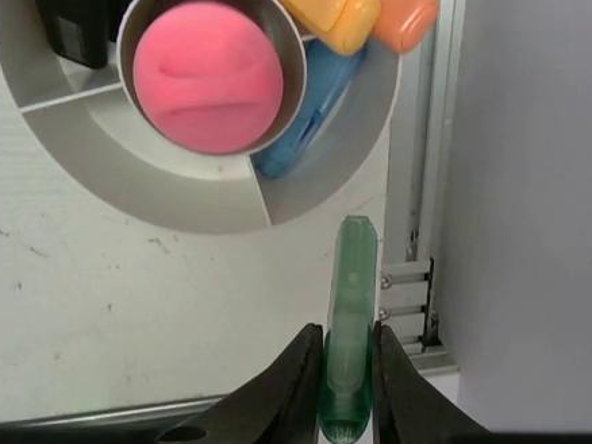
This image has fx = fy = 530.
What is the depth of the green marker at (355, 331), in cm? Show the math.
Actual size ≈ 1.1 cm
Endpoints: (329, 330), (371, 332)
Apparent size = √((371 - 329)² + (332 - 330)²) = 42 px
Distance from the camera = focal length × actual size / apparent size = 530 × 1.1 / 42 = 13.9 cm
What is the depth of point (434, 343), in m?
0.455
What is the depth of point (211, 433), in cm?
7.3
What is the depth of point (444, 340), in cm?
45.5
